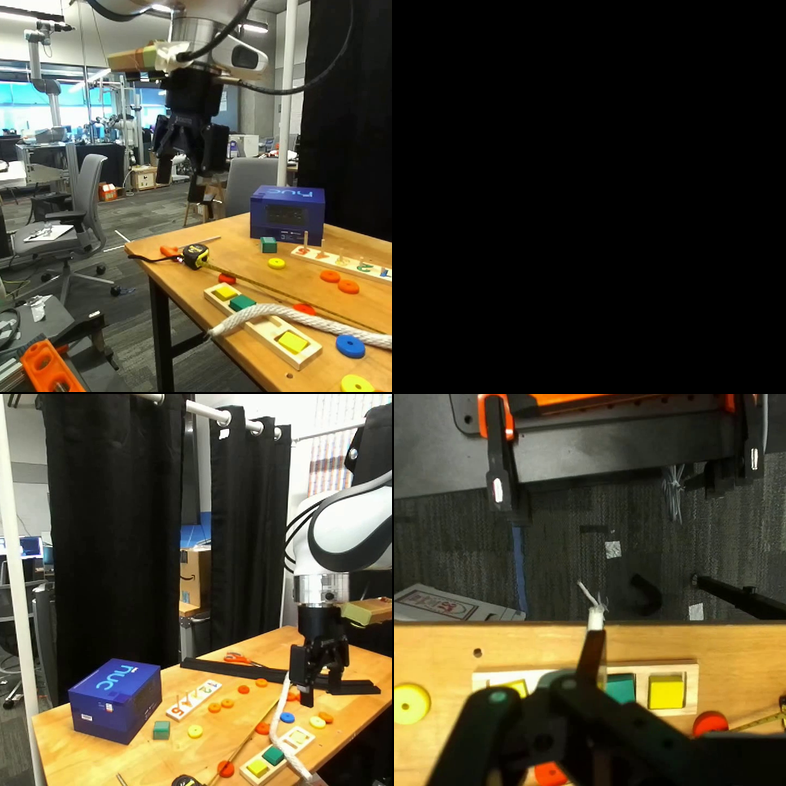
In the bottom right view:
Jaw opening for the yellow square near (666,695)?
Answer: 38 mm
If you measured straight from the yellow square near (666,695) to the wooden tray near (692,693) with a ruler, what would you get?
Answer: 27 mm
